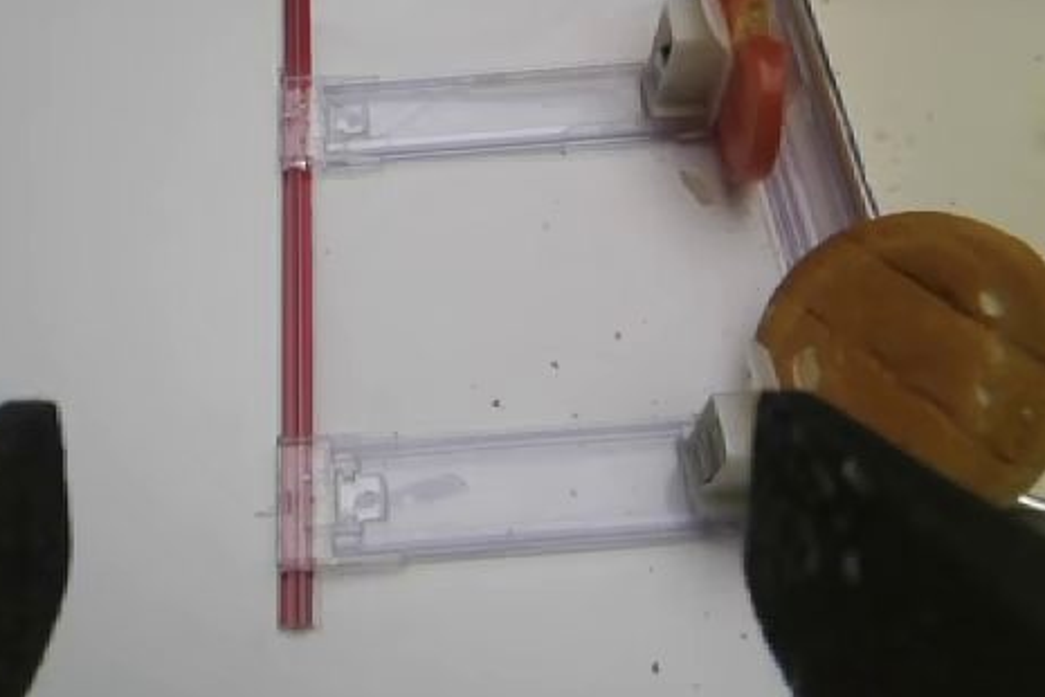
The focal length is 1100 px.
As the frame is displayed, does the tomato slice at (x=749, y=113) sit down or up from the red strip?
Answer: up
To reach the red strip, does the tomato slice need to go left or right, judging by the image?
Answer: left
